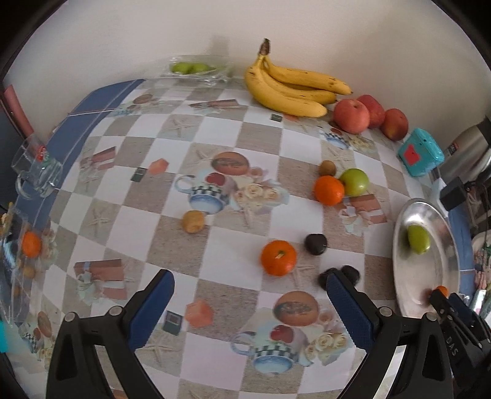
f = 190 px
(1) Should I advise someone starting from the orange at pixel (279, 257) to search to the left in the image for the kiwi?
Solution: Yes.
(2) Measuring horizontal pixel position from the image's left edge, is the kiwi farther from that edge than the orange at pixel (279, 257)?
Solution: No.
